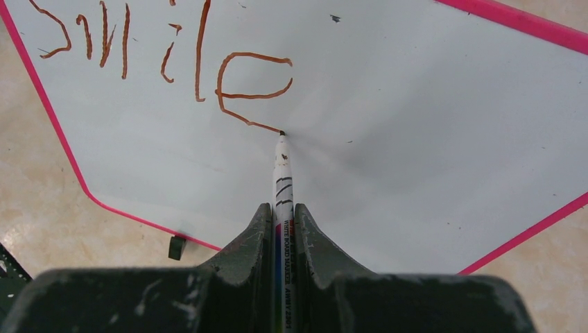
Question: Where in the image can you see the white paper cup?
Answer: No white paper cup in view.

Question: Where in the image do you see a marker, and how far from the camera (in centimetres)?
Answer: (282, 173), 15.0 centimeters

